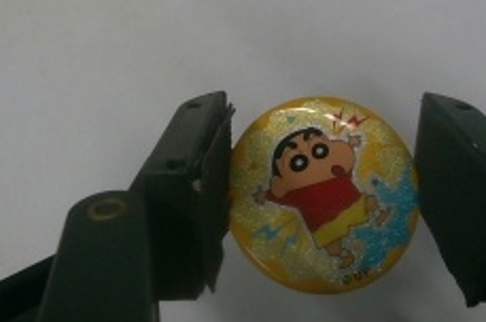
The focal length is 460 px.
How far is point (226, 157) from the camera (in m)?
0.089
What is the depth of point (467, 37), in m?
0.161
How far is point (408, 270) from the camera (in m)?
0.131
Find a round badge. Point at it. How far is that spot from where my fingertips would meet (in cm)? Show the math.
Where the fingertips would meet: at (313, 132), depth ≈ 11.2 cm
Round badge: at (323, 172), depth ≈ 8.8 cm
Forward = object depth − fingertip depth = 8.8 − 11.2 = -2.4 cm
Right of the fingertips ≈ 0.0 cm
Down from the fingertips ≈ 0.6 cm
Total distance = √(forward² + right² + down²) = √((-2.4)² + 0.0² + 0.6²) = 2.5 cm
